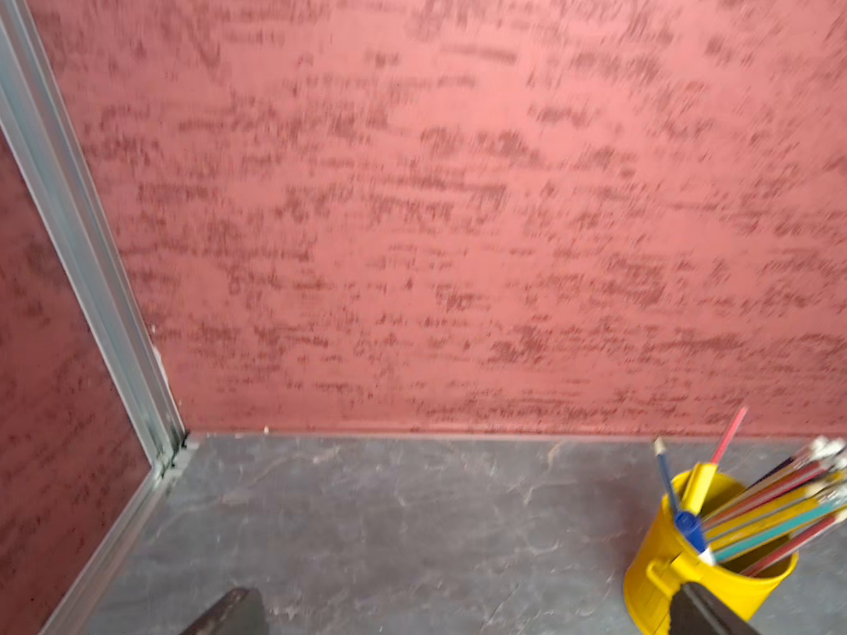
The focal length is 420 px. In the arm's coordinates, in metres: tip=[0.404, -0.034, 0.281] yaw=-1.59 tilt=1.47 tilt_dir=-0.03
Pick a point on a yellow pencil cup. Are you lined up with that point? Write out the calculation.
Yellow pencil cup: at (668, 563)
Spot straight below the gripper: below the picture
Gap right in the picture: about 0.166 m
Gap up in the picture: about 0.139 m
Picture right, in the arm's axes = (cos(yaw), sin(yaw)) = (cos(-1.59), sin(-1.59)) = (-0.019, -1.000)
Picture up, in the arm's axes = (-sin(yaw), cos(yaw)) = (1.000, -0.019)
Move = gap right * picture right + gap up * picture up = 0.166 * (-0.019, -1.000) + 0.139 * (1.000, -0.019) = (0.136, -0.169) m
Goal = tip + move = (0.404, -0.034) + (0.136, -0.169) = (0.540, -0.203) m
Length of the move = sqrt(0.136^2 + (-0.169)^2) = 0.217 m
Lined up (within 0.02 m)? 0.217 >= 0.02, so no
